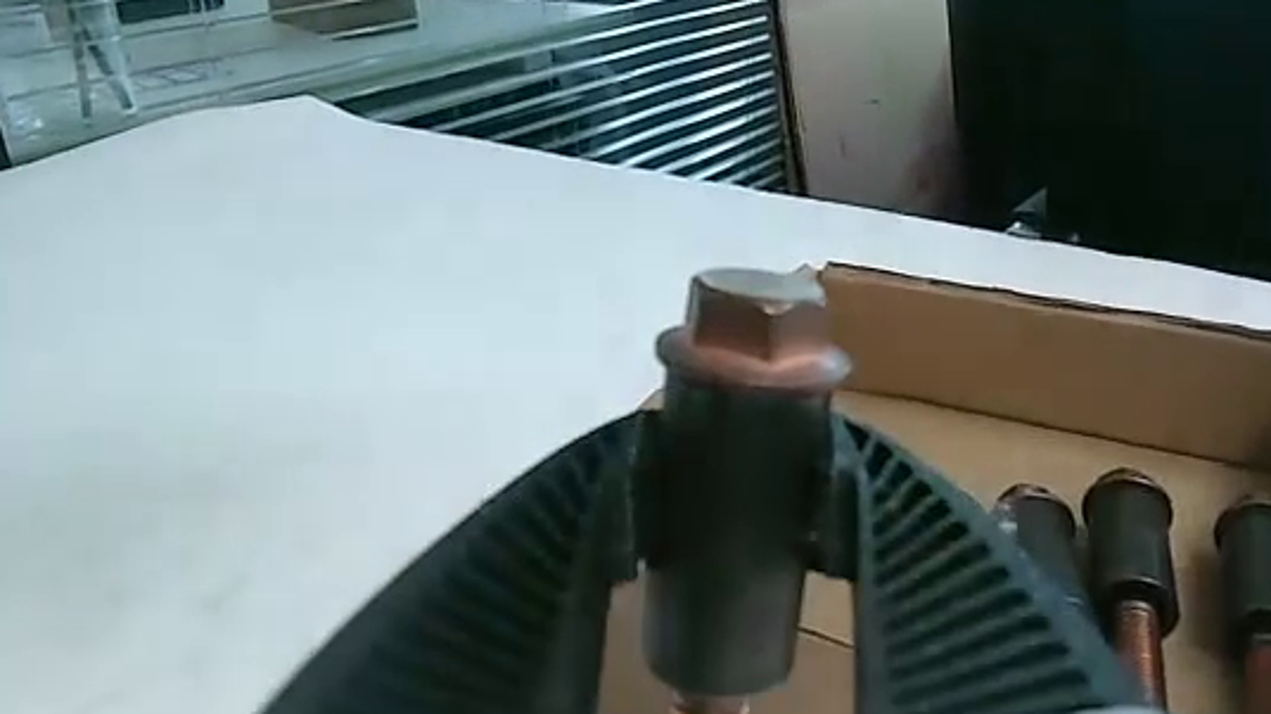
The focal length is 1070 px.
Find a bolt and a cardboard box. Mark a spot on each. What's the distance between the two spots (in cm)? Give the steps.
Bolt: pixel (1125, 511), depth ≈ 24.6 cm
Cardboard box: pixel (1004, 387), depth ≈ 31.4 cm
Offset across the image ≈ 2.5 cm
Depth offset = 31.4 - 24.6 = 6.8 cm
Total distance = √(offset across the image² + depth offset²) = √(2.5² + 6.8²) = 7.2 cm
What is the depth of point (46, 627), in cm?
25.5
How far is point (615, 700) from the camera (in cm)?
21.9
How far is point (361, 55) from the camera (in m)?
0.907
